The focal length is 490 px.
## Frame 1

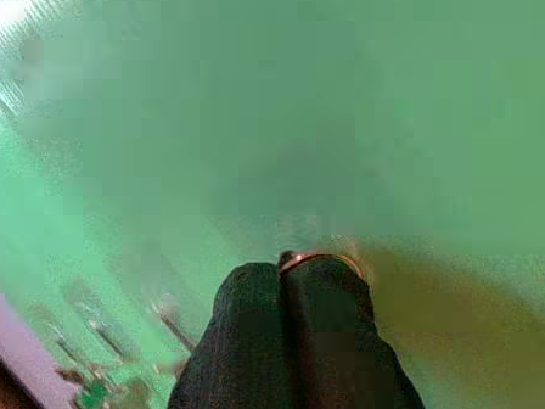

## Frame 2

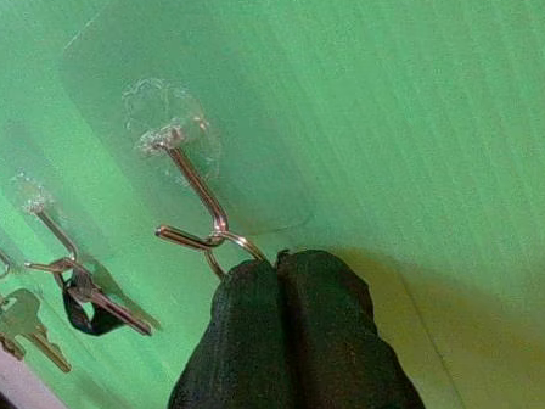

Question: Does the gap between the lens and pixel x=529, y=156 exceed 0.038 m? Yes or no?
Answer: yes

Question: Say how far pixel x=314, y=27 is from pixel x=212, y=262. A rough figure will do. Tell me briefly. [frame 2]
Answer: The distance of pixel x=314, y=27 from pixel x=212, y=262 is about 0.07 m.

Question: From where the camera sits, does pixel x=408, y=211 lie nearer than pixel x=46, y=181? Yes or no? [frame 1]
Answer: yes

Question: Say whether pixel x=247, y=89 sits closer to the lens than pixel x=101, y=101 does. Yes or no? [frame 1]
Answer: yes

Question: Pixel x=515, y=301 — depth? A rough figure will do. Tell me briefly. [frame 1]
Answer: Pixel x=515, y=301 sits 0.08 m from the camera.

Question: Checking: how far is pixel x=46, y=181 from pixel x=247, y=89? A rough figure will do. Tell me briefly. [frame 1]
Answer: Measured point to point, pixel x=46, y=181 and pixel x=247, y=89 are 0.12 m apart.

